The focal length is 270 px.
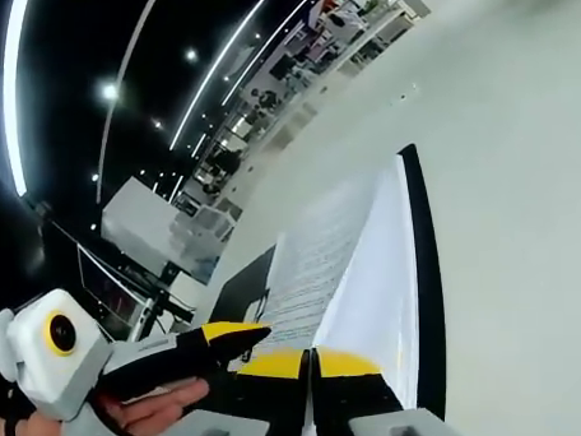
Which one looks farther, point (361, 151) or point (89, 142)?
point (89, 142)

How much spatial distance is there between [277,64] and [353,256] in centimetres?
543.2

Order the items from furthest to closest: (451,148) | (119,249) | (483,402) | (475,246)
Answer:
1. (119,249)
2. (451,148)
3. (475,246)
4. (483,402)

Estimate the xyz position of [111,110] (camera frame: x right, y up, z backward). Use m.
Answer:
(-2.335, 1.428, -2.737)

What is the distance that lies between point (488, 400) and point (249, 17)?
5371 millimetres

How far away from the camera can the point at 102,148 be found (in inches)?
123.82

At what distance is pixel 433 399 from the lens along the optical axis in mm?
95

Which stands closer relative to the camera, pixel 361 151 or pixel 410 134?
pixel 410 134

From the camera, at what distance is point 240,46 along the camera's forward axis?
4.869 metres

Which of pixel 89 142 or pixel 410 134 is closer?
pixel 410 134

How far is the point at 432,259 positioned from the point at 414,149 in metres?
0.147

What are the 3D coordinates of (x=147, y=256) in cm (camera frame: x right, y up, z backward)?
(-251.6, -64.6, -420.9)

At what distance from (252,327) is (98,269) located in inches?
24.16

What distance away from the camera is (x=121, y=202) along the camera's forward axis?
13.762 feet

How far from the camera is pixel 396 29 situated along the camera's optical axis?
9.646 feet

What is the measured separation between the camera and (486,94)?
196mm

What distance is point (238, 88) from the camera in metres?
5.091

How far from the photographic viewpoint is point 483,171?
15.9 cm

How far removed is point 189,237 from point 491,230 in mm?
4078

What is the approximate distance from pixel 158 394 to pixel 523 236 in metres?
0.262

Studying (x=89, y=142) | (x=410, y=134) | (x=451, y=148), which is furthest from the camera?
(x=89, y=142)

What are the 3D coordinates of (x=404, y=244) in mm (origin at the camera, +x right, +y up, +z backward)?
(85, -19, -187)

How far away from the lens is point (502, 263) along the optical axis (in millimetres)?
111
